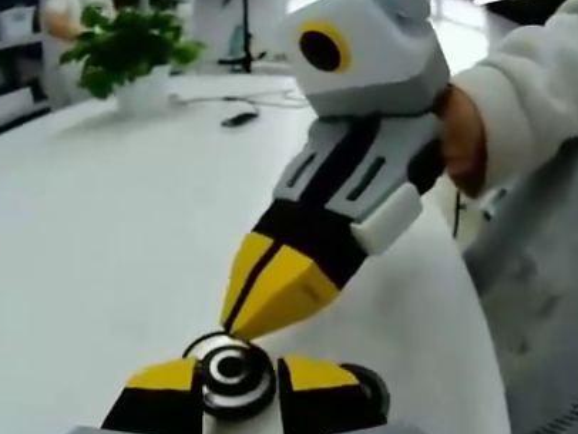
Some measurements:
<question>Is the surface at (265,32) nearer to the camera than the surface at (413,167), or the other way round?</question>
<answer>surface at (413,167)</answer>
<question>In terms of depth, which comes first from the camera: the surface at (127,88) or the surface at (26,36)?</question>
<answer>surface at (127,88)</answer>
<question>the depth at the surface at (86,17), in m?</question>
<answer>0.477</answer>
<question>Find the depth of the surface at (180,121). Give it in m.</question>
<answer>0.606</answer>
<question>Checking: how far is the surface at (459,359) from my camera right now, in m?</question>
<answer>0.160</answer>
